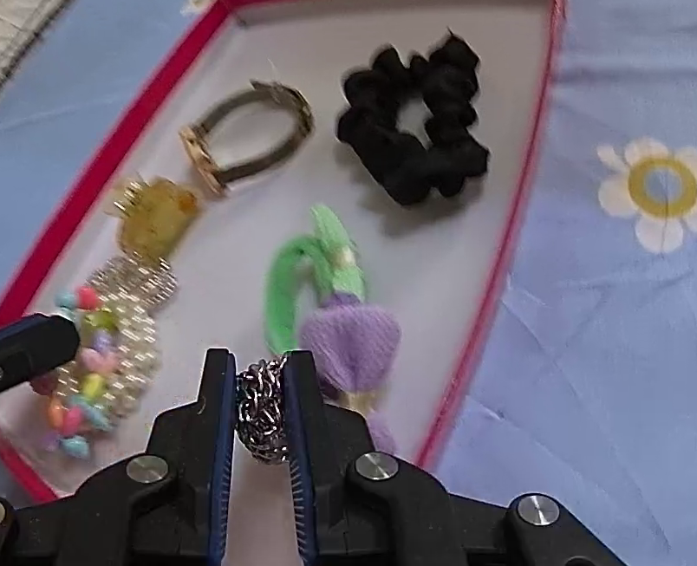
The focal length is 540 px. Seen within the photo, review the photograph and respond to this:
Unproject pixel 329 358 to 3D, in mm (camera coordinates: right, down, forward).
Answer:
(-5, 20, 139)

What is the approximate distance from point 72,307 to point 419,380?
0.499 feet

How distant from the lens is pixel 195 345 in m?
0.202

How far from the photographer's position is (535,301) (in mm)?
160

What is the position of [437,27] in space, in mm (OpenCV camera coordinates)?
(47, -122, 237)

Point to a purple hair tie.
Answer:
(351,335)

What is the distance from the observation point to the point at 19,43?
1.547 ft

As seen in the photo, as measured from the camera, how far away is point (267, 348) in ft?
0.618

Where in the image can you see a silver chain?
(262, 413)

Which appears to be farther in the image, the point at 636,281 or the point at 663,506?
the point at 636,281

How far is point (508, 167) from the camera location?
18.6 centimetres

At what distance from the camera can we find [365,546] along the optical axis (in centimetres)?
7.0

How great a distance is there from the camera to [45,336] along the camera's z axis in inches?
6.82

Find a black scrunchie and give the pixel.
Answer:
[416, 127]

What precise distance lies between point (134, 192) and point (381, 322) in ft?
0.460

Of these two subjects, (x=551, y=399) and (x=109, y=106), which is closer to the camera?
(x=551, y=399)

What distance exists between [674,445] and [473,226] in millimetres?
99

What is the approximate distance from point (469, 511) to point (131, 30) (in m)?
0.433

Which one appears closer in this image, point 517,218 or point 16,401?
point 517,218

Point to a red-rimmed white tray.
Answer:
(521, 171)

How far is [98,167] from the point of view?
25.3 cm
